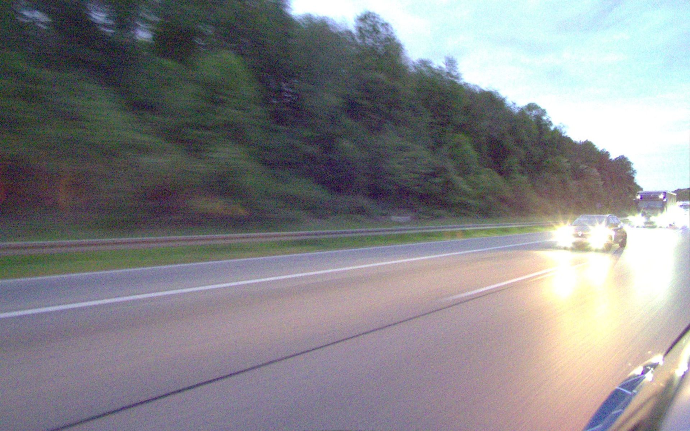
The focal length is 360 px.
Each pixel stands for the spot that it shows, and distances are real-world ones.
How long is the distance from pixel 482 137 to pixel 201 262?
55.2 meters

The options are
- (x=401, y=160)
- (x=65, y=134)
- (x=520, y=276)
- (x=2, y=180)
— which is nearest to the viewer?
(x=520, y=276)

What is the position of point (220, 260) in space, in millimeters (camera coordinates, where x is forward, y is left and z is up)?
(11315, 3811, -1517)

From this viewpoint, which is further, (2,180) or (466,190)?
(466,190)

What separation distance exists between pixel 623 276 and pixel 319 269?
7330 mm

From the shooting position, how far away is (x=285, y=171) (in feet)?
103

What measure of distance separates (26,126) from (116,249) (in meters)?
12.5

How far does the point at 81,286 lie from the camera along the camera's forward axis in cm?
737

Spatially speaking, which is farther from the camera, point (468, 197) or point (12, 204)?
point (468, 197)

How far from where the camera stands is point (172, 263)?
10.7 metres

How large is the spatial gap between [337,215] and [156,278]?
821 inches

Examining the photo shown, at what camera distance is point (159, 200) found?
22.6 meters

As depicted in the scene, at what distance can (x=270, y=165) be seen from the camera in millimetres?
30567

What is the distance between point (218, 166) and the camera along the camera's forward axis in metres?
23.0

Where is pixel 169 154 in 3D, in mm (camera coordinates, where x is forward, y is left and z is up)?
(19709, 9431, 3048)

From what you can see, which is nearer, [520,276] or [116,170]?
[520,276]

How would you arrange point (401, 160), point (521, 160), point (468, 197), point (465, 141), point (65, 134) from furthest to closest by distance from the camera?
1. point (521, 160)
2. point (465, 141)
3. point (468, 197)
4. point (401, 160)
5. point (65, 134)

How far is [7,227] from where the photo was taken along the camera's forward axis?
16224mm

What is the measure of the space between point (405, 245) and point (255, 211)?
10919 millimetres

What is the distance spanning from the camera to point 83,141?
19998 mm

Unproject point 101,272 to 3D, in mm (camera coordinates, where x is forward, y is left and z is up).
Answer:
(9185, 6141, -1515)

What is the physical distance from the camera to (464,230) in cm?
2299

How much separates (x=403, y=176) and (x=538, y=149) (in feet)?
155
